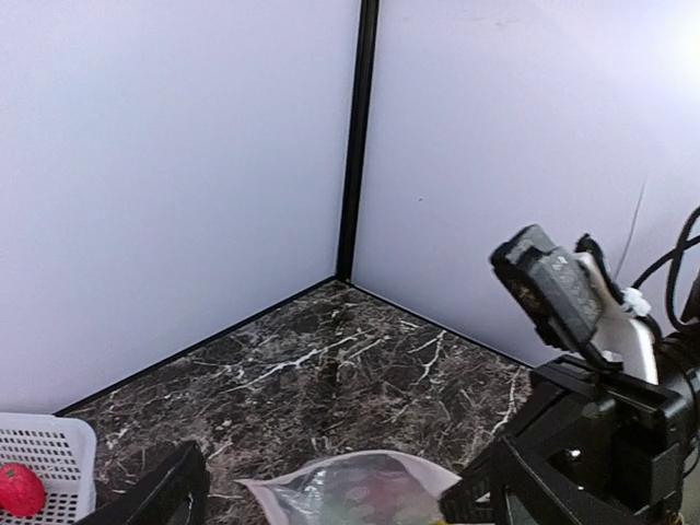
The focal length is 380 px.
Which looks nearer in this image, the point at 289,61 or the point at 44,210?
the point at 44,210

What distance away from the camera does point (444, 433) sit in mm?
502

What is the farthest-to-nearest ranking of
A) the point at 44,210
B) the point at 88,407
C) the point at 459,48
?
1. the point at 459,48
2. the point at 88,407
3. the point at 44,210

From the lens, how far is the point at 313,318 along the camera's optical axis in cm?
74.8

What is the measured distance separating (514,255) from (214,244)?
1.898ft

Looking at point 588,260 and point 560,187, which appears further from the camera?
point 560,187

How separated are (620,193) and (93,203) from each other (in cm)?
82.8

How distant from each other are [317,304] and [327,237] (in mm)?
175

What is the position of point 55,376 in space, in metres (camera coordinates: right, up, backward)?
(-0.440, -0.174, -0.445)

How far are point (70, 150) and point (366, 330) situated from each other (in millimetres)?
595

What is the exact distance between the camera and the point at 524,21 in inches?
20.43

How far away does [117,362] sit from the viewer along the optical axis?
0.535m

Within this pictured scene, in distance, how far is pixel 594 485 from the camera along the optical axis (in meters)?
0.121

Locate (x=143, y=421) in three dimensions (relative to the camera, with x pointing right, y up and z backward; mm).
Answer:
(-287, -230, -464)

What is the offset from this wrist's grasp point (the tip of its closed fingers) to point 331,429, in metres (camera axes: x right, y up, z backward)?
(-0.015, -0.182, -0.410)

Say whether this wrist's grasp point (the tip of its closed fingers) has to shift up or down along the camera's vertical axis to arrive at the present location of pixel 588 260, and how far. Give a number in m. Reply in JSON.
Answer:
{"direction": "up", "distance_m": 0.055}

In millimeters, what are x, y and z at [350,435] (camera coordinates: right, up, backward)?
(14, -243, -494)

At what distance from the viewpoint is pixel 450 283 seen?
0.798m

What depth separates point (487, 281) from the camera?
0.738 m

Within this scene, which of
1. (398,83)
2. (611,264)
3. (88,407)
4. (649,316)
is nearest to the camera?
(649,316)

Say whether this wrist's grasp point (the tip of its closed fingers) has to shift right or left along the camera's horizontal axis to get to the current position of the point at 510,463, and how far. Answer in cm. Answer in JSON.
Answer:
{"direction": "right", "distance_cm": 4.0}

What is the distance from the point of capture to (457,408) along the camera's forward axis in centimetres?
55.0

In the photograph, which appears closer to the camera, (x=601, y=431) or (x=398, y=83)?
(x=601, y=431)

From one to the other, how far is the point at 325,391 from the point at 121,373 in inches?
13.76

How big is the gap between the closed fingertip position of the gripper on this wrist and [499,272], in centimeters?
10.1

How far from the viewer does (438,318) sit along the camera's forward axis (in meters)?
0.845

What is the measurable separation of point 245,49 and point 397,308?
59.5 centimetres
